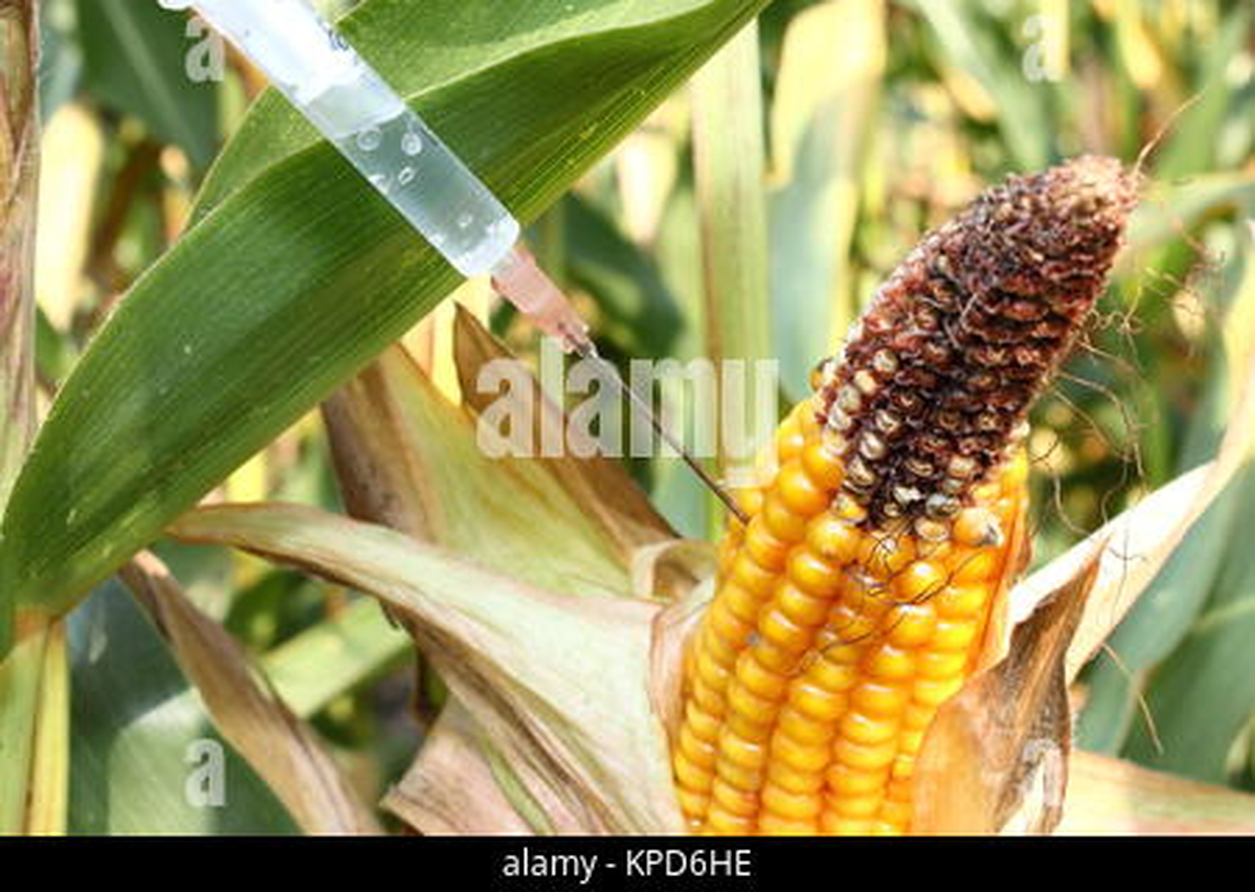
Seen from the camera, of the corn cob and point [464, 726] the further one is point [464, 726].
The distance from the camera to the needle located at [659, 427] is thirty-eight centimetres.
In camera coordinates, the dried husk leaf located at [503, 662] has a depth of forty-three centimetres.
